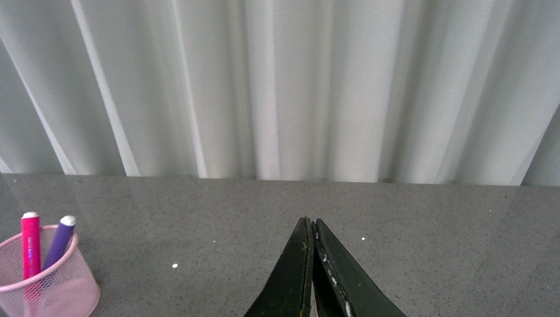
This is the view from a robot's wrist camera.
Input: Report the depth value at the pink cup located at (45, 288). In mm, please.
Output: 296mm from the camera.
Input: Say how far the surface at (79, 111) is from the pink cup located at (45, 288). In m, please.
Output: It comes to 0.394m.
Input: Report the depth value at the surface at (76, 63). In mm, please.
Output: 537mm, roughly.
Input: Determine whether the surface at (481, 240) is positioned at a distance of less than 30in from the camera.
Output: Yep.
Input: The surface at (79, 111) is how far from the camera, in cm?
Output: 57.6cm or so.
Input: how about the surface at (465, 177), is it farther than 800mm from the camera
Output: Nope.
